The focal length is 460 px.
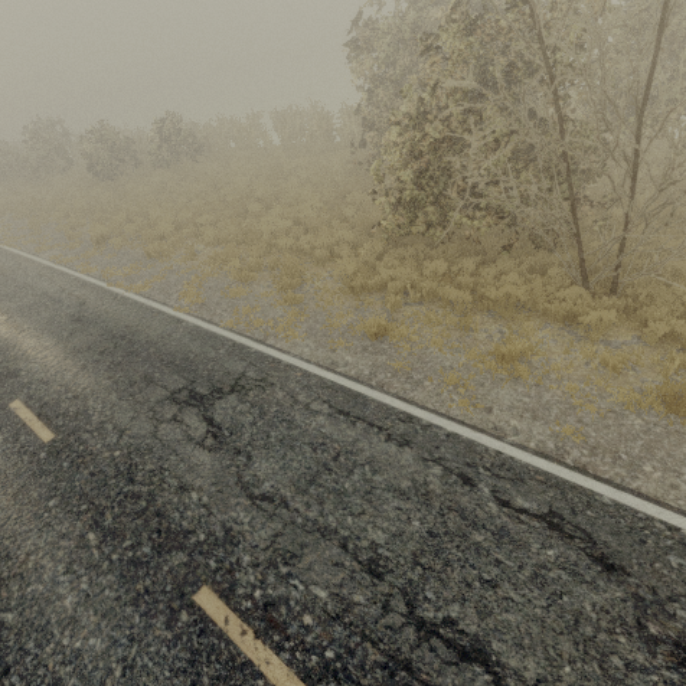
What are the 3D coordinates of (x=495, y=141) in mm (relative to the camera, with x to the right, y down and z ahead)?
(2858, -3855, 8724)

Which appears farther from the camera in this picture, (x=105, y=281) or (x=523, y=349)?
(x=105, y=281)

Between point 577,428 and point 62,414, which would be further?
point 62,414

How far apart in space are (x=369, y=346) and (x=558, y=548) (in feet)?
14.4

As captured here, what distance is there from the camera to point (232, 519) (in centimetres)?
592

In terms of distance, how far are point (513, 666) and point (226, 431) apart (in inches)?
175

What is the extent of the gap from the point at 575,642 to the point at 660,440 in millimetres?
3064

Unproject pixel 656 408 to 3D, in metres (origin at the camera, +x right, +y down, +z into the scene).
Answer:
(4.20, 0.83, 6.83)

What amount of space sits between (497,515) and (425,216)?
6.63 meters

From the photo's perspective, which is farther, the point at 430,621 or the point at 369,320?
the point at 369,320

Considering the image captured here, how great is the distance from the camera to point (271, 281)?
1137cm

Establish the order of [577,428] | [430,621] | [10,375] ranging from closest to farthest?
[430,621]
[577,428]
[10,375]

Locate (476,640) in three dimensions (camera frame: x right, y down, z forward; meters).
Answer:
(1.19, 2.69, 4.68)

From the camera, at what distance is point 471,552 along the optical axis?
17.5 feet

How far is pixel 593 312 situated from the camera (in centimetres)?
768

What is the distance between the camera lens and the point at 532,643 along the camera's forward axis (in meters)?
4.64

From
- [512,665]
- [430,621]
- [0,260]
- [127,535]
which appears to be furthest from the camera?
[0,260]

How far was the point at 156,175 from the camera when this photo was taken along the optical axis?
2058 centimetres

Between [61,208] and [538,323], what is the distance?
19.4 metres

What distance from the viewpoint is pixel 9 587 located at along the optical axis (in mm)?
5538

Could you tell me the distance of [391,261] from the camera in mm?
10768
